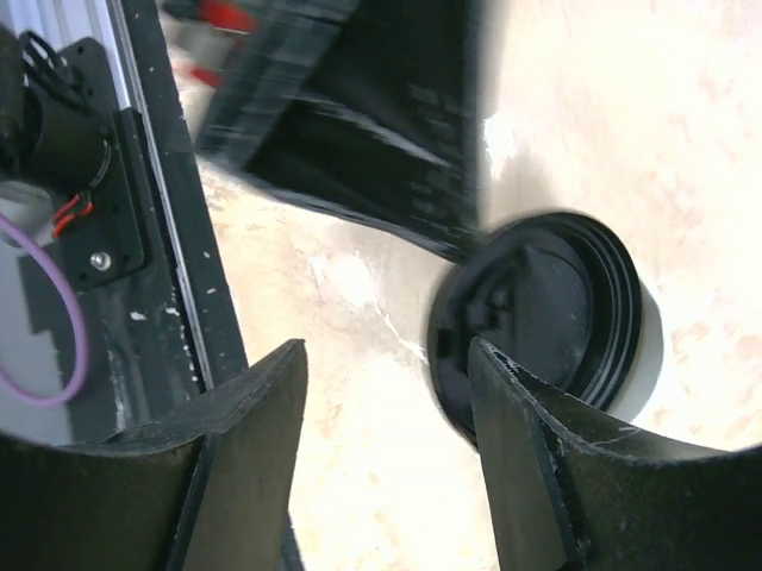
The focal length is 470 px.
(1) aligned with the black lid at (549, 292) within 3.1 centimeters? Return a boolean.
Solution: false
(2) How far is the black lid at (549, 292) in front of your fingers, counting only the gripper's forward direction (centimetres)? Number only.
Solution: 2.8
